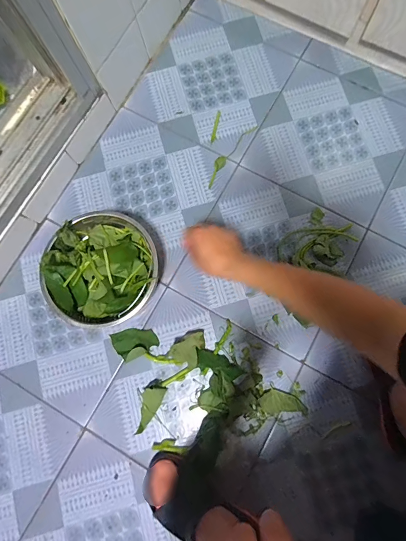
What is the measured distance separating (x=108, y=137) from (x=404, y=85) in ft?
2.19

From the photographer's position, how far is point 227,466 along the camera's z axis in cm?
58.2

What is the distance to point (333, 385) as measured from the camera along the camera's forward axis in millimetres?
607

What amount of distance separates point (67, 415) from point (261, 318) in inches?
16.07

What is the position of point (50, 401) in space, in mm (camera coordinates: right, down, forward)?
(-287, 246, 643)

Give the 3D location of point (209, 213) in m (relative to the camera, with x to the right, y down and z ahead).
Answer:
(0.015, -0.121, 0.674)

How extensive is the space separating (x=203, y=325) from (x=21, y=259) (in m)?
0.40

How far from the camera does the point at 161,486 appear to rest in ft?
1.88

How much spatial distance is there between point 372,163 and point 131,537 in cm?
84.5

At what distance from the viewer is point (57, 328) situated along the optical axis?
2.175 ft

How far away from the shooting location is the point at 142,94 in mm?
726

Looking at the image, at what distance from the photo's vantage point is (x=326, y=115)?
2.263 feet

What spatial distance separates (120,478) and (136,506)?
0.176 ft

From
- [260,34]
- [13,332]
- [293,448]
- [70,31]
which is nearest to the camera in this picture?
[70,31]

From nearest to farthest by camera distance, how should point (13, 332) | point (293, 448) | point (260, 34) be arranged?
point (293, 448), point (13, 332), point (260, 34)

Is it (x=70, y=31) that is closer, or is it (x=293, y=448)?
(x=70, y=31)

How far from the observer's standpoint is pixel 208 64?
72.9cm

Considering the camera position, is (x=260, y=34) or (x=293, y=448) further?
(x=260, y=34)

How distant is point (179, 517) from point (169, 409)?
0.16 m

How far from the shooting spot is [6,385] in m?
0.65

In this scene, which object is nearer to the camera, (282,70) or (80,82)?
(80,82)

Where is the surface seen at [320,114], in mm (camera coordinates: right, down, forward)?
(261, -346, 691)

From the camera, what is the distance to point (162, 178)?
695 millimetres
